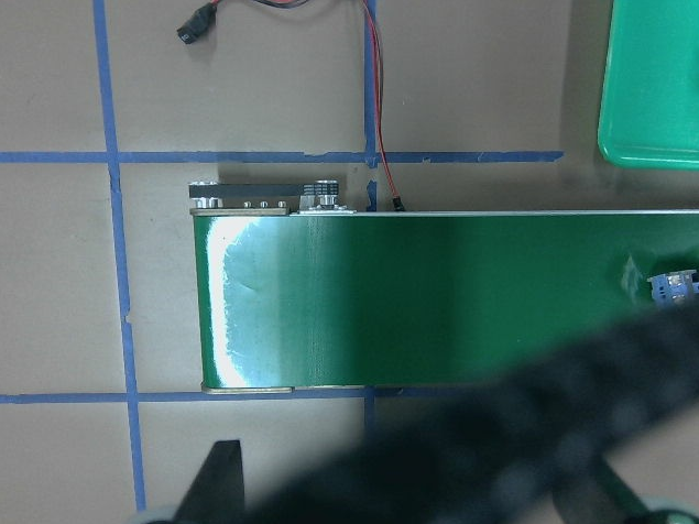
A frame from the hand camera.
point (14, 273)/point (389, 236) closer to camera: point (389, 236)
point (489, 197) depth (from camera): 494 millimetres
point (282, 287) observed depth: 430 millimetres
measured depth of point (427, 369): 448 millimetres
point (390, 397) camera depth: 528 millimetres
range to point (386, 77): 470 millimetres
